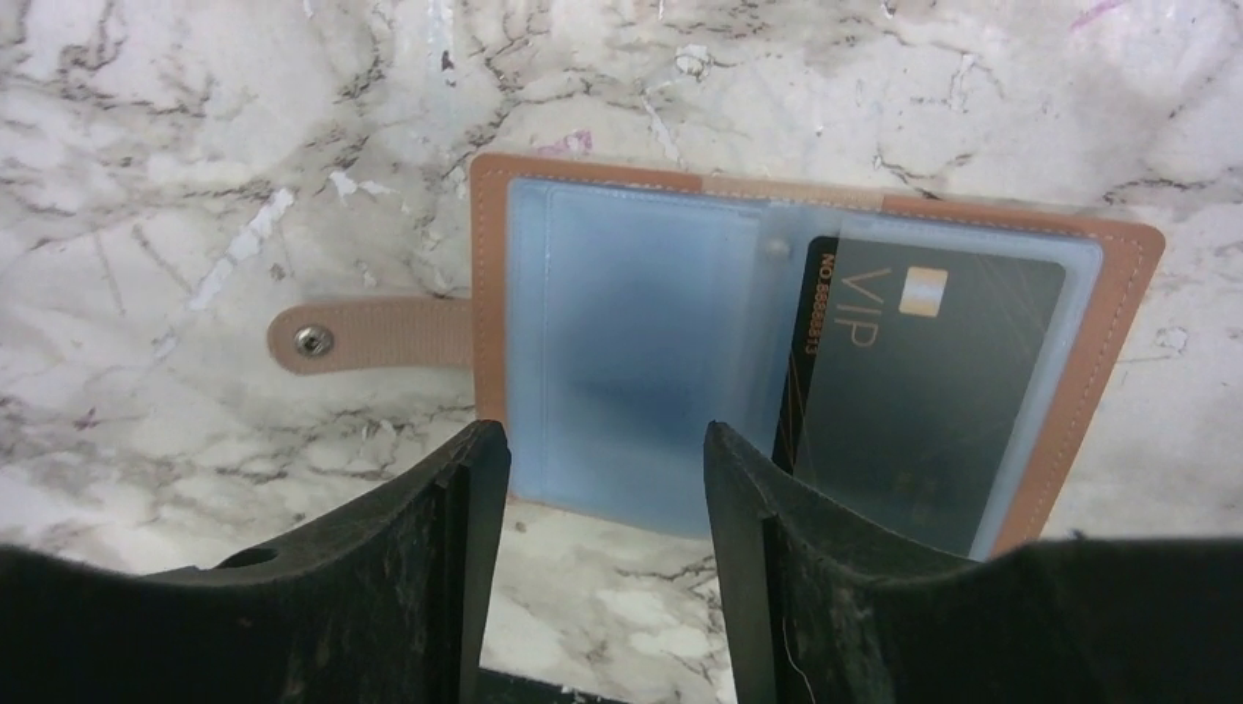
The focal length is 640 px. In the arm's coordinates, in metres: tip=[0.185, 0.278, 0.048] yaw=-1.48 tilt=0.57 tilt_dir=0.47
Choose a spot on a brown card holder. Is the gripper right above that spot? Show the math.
Brown card holder: at (395, 330)
Going straight down, the gripper lands at: (633, 385)
Gap right in the picture ≈ -0.073 m
Gap up in the picture ≈ 0.011 m
Picture right, in the arm's axes = (cos(yaw), sin(yaw)) = (cos(-1.48), sin(-1.48)) = (0.091, -0.996)
Picture up, in the arm's axes = (-sin(yaw), cos(yaw)) = (0.996, 0.091)
Move = gap right × picture right + gap up × picture up = -0.073 × (0.091, -0.996) + 0.011 × (0.996, 0.091) = (0.004, 0.074) m
New position = tip + move = (0.185, 0.278) + (0.004, 0.074) = (0.189, 0.352) m
Distance to move = √(0.004² + 0.074²) = 0.074 m
Lined up (within 0.02 m)? 0.074 ≥ 0.02, so no
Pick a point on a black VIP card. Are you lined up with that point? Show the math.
Black VIP card: at (921, 326)
Going straight down, the gripper lands at: (633, 385)
Gap right in the picture ≈ 0.073 m
Gap up in the picture ≈ 0.021 m
Picture right, in the arm's axes = (cos(yaw), sin(yaw)) = (cos(-1.48), sin(-1.48)) = (0.091, -0.996)
Picture up, in the arm's axes = (-sin(yaw), cos(yaw)) = (0.996, 0.091)
Move = gap right × picture right + gap up × picture up = 0.073 × (0.091, -0.996) + 0.021 × (0.996, 0.091) = (0.028, -0.071) m
New position = tip + move = (0.185, 0.278) + (0.028, -0.071) = (0.213, 0.207) m
Distance to move = √(0.028² + (-0.071)²) = 0.076 m
Lined up (within 0.02 m)? 0.076 ≥ 0.02, so no
